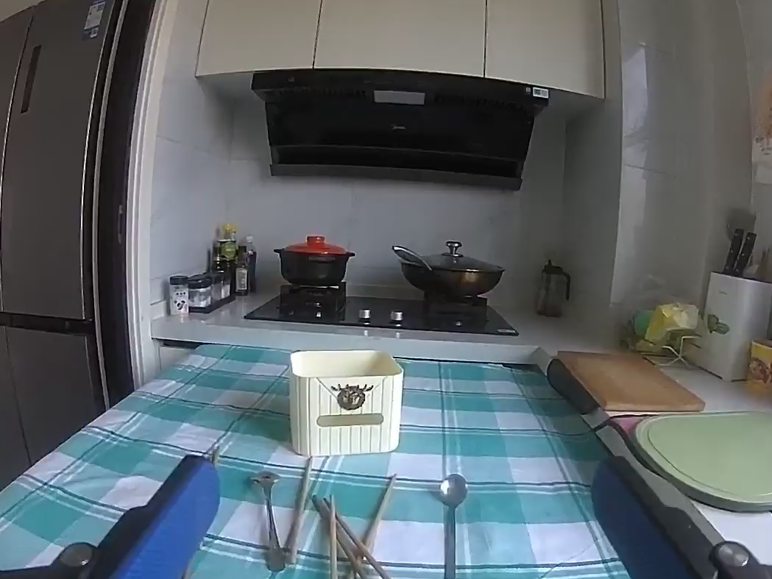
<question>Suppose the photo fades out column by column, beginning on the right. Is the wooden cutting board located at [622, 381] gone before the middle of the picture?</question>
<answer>yes</answer>
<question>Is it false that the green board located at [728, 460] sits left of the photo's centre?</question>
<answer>yes</answer>
